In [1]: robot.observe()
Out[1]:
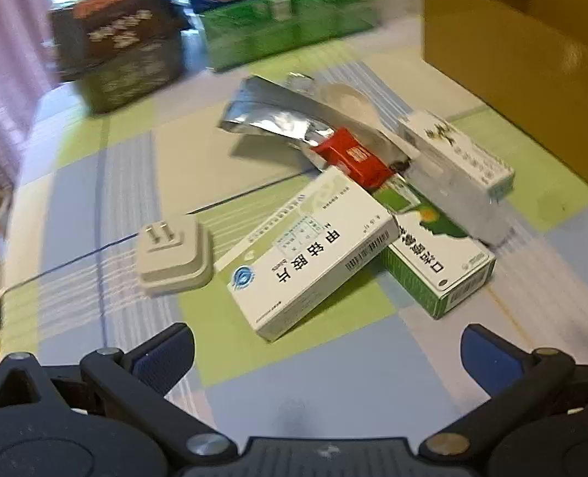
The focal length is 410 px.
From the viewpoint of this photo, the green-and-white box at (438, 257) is 274 mm away.
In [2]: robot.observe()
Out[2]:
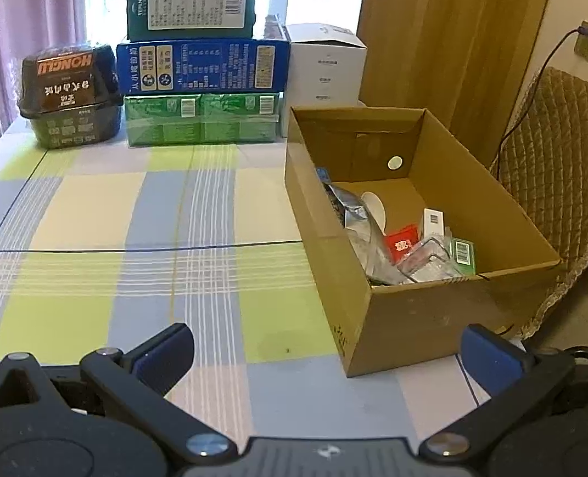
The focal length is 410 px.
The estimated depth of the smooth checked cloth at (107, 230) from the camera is 524 mm.
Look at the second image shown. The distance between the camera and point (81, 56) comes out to 567 mm.
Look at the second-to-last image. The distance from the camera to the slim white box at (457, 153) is 348 mm.
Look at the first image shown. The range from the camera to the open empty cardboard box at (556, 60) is 295 mm.
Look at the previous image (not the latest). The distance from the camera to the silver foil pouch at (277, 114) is 366 mm.
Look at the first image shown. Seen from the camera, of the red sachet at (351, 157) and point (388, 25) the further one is point (388, 25).
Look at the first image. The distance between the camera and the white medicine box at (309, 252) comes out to 284 mm.
